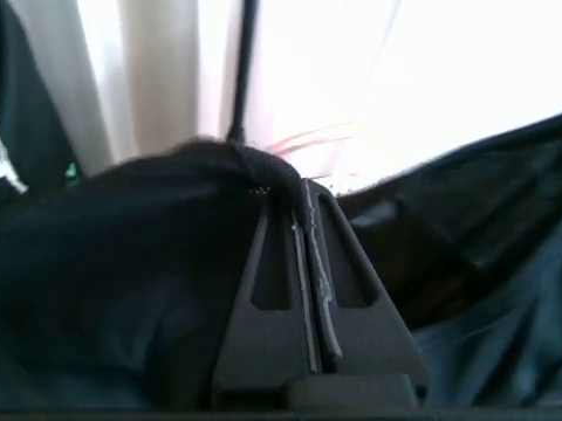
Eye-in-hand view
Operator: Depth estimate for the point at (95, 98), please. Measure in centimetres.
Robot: 61.6 cm
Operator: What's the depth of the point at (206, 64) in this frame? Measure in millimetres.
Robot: 731 mm
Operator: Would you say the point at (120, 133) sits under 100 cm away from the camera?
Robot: yep
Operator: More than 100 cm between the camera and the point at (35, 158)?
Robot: nope
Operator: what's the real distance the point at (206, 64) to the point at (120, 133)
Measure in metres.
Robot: 0.215 m
